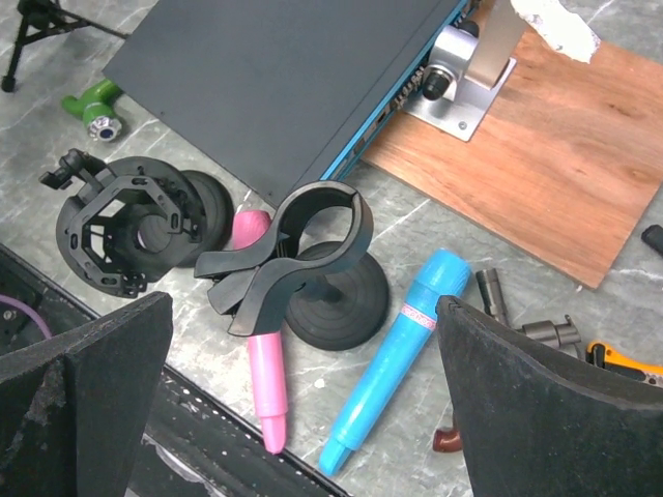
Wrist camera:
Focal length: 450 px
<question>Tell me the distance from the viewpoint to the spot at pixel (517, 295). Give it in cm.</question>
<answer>43.4 cm</answer>
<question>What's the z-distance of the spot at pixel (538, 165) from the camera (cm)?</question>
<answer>43.8 cm</answer>
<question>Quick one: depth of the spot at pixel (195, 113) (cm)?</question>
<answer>45.6 cm</answer>
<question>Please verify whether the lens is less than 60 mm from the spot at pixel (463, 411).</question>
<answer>Nope</answer>
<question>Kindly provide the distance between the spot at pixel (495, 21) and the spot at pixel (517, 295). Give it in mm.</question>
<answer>243 mm</answer>
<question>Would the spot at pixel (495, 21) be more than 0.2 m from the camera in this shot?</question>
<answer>Yep</answer>
